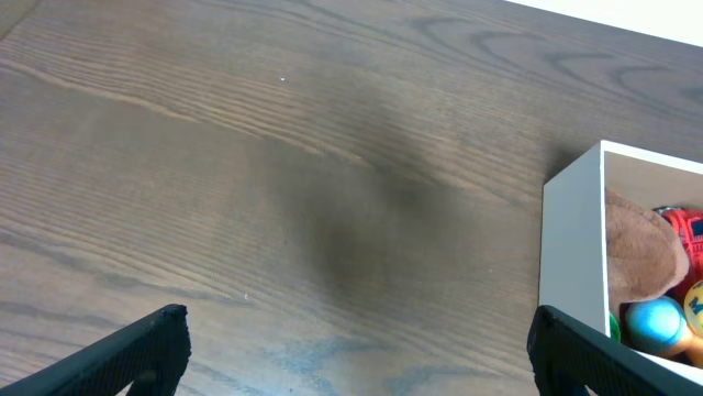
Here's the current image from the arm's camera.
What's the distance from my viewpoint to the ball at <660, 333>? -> 31.8 centimeters
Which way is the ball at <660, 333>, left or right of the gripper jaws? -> Right
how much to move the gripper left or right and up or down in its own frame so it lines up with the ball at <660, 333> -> Right: 27.7 centimeters and down: 17.7 centimeters
